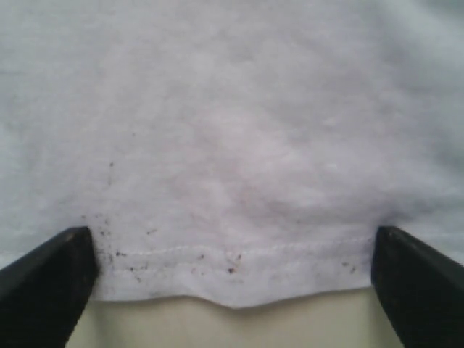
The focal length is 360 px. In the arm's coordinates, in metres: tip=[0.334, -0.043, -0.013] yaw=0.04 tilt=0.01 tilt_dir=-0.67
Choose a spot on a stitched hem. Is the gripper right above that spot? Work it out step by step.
Stitched hem: at (232, 254)
Where the gripper would land: (235, 247)
Offset right in the image ~ -0.001 m
Offset up in the image ~ -0.003 m
Image right, in the arm's axes = (cos(yaw), sin(yaw)) = (cos(0.04), sin(0.04)) = (0.999, 0.040)
Image up, in the arm's axes = (-sin(yaw), cos(yaw)) = (-0.040, 0.999)
Move = offset right * image right + offset up * image up = -0.001 * (0.999, 0.040) + (-0.003) * (-0.040, 0.999) = (-0.001, -0.003) m
Goal = tip + move = (0.334, -0.043) + (-0.001, -0.003) = (0.333, -0.046) m
Length of the move = sqrt((-0.001)**2 + (-0.003)**2) = 0.003 m
Lined up (within 0.02 m)? 0.003 < 0.02, so yes
